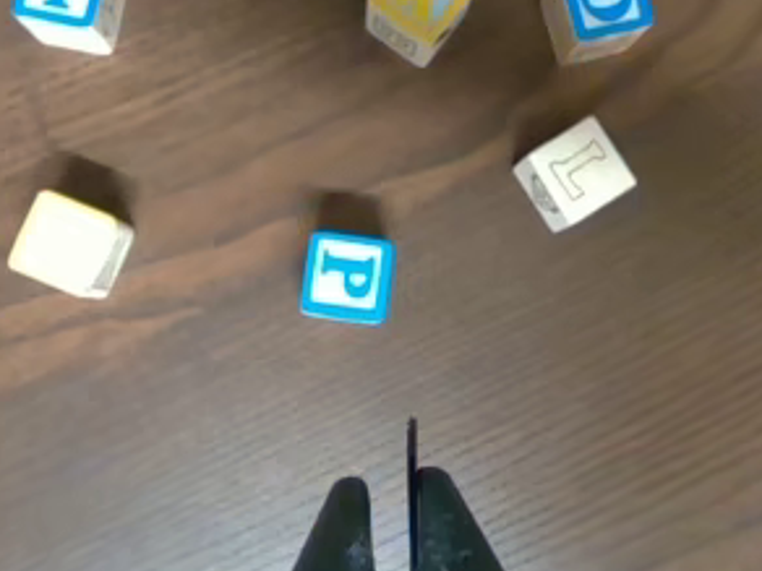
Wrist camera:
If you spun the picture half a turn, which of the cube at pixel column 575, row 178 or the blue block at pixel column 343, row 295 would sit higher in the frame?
the blue block
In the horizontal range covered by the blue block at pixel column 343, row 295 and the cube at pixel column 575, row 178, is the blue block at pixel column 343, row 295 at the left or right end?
left
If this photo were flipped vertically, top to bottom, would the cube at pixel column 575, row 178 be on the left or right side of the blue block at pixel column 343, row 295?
right
